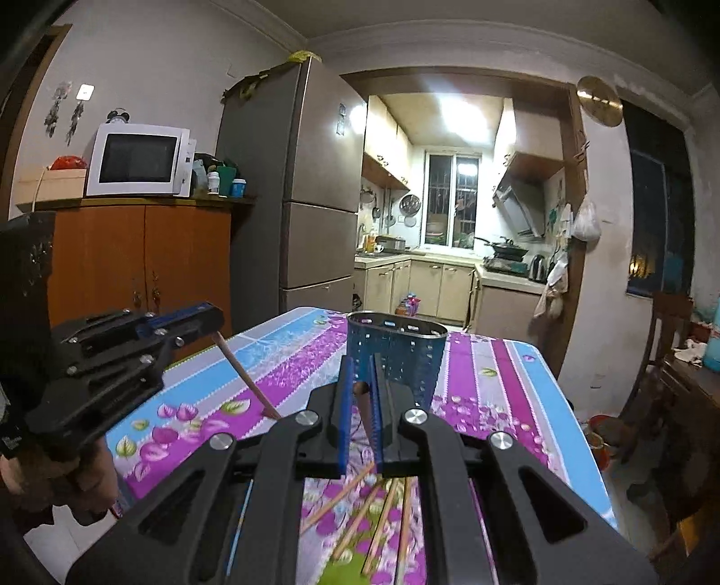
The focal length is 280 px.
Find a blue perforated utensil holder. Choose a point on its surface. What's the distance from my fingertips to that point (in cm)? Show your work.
Where the fingertips would meet: at (363, 374), depth ≈ 12.9 cm
Blue perforated utensil holder: at (411, 346), depth ≈ 36.7 cm
Forward = object depth - fingertip depth = 36.7 - 12.9 = 23.8 cm
Right of the fingertips ≈ 6.6 cm
Down from the fingertips ≈ 2.9 cm
Distance = √(forward² + right² + down²) = √(23.8² + 6.6² + 2.9²) = 24.9 cm
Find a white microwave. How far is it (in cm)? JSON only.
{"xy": [161, 159], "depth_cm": 63.5}
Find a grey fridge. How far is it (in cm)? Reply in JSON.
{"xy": [291, 139], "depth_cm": 94.3}
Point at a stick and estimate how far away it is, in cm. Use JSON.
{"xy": [348, 488], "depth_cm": 25.3}
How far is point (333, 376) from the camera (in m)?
0.505
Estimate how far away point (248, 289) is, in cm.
116.5
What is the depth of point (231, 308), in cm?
124.8
